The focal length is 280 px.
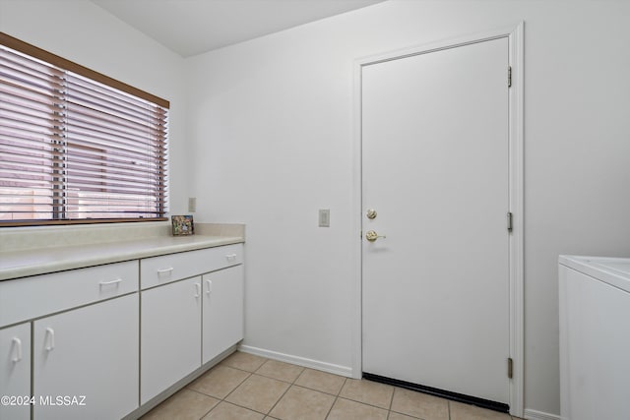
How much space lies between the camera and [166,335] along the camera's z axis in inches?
60.7

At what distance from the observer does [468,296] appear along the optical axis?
1.59 meters

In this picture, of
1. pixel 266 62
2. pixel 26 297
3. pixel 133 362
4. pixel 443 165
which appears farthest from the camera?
pixel 266 62

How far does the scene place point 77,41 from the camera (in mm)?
1712

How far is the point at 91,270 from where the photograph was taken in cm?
120

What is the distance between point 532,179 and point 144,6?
2.57 m

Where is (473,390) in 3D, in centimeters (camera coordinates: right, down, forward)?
(90, 102, 158)

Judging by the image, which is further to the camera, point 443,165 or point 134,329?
point 443,165

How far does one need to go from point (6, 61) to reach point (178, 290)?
1.47 meters

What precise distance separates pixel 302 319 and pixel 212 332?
0.61m

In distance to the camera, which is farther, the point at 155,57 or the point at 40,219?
the point at 155,57

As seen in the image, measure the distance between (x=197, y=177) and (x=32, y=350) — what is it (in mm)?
1588

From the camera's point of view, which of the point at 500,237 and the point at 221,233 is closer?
the point at 500,237

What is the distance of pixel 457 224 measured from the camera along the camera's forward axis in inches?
63.6

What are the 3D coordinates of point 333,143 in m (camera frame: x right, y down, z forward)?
(0.12, -0.46, 1.91)

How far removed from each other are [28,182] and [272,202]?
1.37 metres

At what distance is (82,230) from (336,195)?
1.59 metres

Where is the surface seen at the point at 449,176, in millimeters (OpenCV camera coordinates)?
(784, -195, 1630)

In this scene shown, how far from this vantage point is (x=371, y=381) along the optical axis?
1.81 metres

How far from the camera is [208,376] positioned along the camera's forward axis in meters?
1.86

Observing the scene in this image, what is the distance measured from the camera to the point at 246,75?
2193mm

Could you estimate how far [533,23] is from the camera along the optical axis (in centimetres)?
146

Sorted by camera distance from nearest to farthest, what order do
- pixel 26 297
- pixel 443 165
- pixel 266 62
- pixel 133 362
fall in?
pixel 26 297 → pixel 133 362 → pixel 443 165 → pixel 266 62
